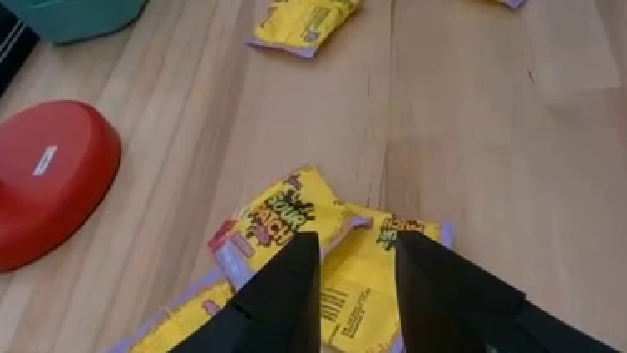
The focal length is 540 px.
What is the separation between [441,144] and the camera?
317 mm

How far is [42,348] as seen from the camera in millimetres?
316

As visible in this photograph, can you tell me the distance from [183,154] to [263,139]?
0.061 m

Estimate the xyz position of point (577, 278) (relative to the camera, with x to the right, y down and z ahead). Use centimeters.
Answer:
(12.0, 4.6, 24.7)

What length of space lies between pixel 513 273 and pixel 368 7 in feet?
0.813

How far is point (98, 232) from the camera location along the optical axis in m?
0.360

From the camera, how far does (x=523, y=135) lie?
304 millimetres

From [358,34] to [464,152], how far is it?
14.3cm

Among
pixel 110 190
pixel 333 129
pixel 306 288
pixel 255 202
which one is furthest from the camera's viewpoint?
pixel 110 190

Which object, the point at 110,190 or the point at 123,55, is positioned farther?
the point at 123,55

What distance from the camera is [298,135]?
358 mm

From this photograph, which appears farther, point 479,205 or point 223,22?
point 223,22

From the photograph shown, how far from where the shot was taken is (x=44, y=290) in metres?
0.344

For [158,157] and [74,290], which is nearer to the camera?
[74,290]

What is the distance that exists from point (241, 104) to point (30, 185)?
0.522 feet

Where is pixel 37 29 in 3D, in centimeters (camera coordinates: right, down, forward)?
(-27.7, -14.8, 52.7)

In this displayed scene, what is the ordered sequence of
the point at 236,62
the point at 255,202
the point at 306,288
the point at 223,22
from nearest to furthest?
the point at 306,288
the point at 255,202
the point at 236,62
the point at 223,22

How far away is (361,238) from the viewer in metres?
0.281

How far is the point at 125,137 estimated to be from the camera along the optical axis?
41.6cm

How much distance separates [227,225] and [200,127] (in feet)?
0.346

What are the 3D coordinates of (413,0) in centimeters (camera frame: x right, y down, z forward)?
(7.6, -13.4, 40.8)

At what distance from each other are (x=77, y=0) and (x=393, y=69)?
0.312 m

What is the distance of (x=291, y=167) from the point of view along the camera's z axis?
342 millimetres
